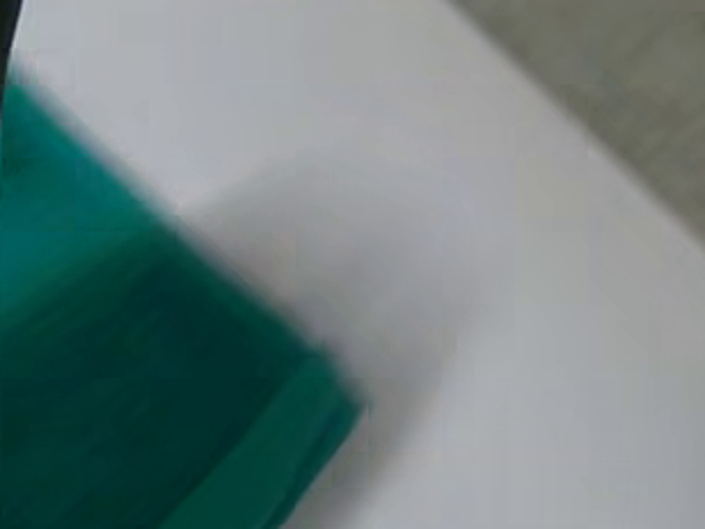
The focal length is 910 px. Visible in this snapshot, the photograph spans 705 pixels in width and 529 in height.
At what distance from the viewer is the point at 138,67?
33.1cm

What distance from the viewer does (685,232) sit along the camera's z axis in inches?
23.05

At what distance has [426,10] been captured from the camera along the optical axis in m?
0.556

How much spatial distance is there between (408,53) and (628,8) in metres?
0.162

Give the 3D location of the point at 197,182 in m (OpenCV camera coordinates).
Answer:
(-0.051, -0.028, 0.308)

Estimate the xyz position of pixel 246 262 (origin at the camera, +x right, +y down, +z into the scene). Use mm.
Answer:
(-33, -1, 292)

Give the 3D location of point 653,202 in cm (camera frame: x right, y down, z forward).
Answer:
(20.0, -4.1, 58.5)

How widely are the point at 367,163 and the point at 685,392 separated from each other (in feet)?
0.618

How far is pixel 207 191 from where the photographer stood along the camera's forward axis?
30.8cm

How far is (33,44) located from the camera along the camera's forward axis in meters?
0.304

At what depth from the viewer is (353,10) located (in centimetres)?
48.5

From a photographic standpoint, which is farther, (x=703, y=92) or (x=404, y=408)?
(x=703, y=92)

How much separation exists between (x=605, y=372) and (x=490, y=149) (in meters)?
0.141

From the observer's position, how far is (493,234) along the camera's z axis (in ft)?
1.332

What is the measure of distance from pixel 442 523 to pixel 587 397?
12.2 cm

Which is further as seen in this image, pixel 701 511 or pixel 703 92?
pixel 703 92

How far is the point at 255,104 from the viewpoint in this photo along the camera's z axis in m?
0.362

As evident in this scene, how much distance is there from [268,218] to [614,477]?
0.160 metres

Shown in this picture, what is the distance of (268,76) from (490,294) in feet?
0.429

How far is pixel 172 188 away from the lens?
30.0cm
